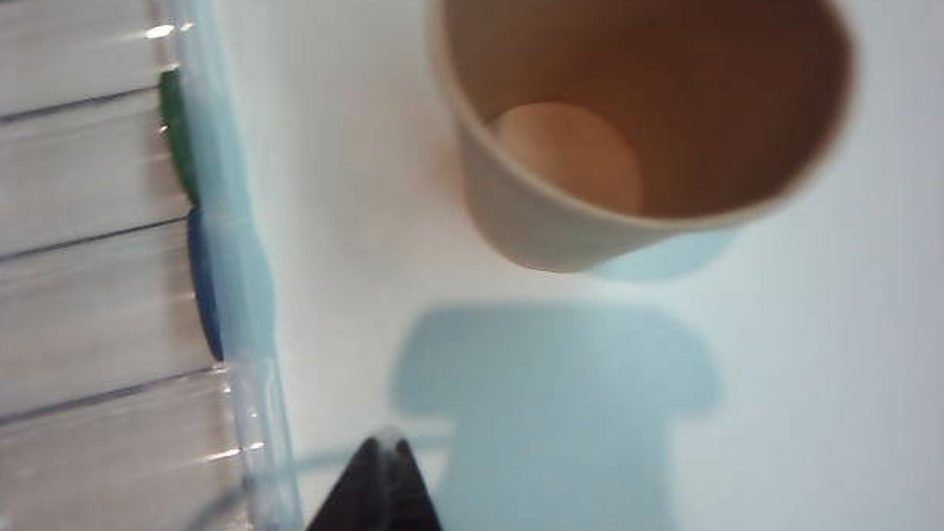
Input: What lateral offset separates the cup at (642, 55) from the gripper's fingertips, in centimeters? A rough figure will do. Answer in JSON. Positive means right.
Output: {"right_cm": 6}
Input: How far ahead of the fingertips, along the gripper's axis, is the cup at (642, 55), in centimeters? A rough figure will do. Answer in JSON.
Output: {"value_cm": 11}
